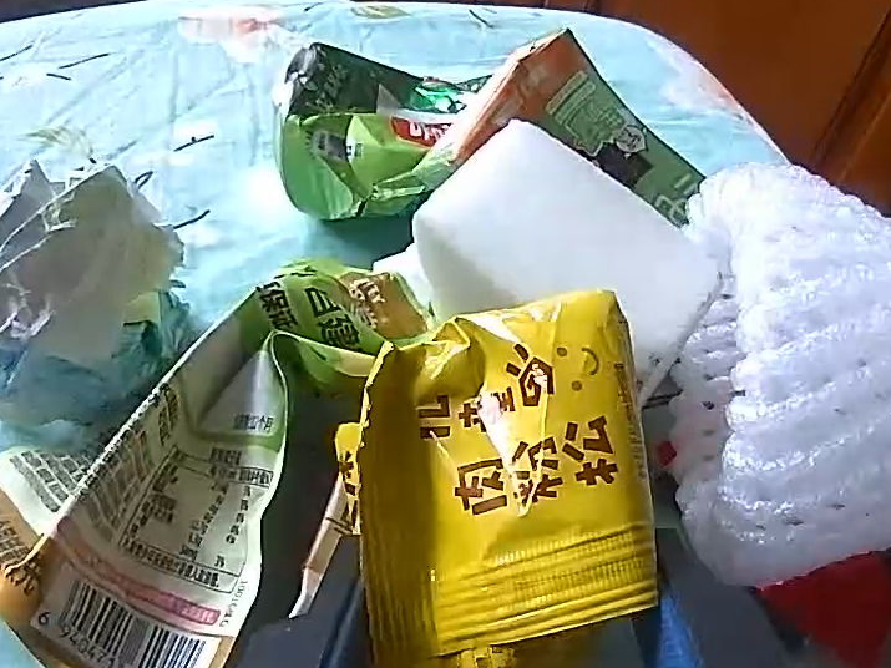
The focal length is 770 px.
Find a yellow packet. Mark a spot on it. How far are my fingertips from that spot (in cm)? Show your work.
Where the fingertips would meet: pixel (502, 555), depth ≈ 13.1 cm
Yellow packet: pixel (511, 477), depth ≈ 10.6 cm
Forward = object depth - fingertip depth = 10.6 - 13.1 = -2.5 cm
Right of the fingertips ≈ 0.1 cm
Down from the fingertips ≈ -1.8 cm
Straight-line distance = sqrt(forward^2 + right^2 + down^2) = sqrt((-2.5)^2 + 0.1^2 + (-1.8)^2) = 3.1 cm
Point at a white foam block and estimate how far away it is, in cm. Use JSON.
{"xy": [561, 241], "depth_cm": 12.5}
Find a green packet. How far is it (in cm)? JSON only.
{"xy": [362, 141], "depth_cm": 20.3}
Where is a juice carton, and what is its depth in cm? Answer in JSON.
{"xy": [586, 116], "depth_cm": 18.4}
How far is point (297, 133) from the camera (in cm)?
19.9
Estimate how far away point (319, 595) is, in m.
0.098
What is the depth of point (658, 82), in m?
0.333
